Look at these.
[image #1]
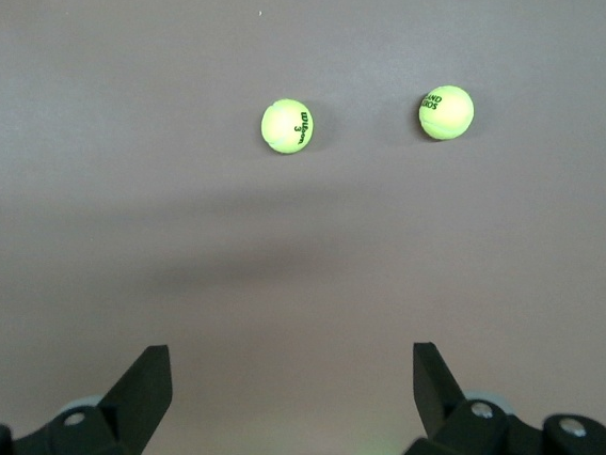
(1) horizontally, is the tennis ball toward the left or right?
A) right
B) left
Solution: A) right
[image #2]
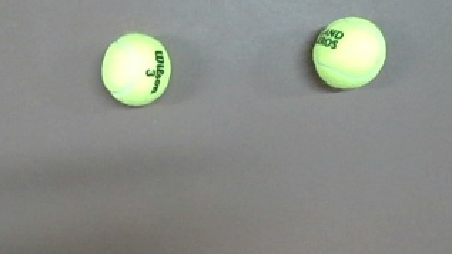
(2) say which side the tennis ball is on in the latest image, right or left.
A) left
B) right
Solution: B) right
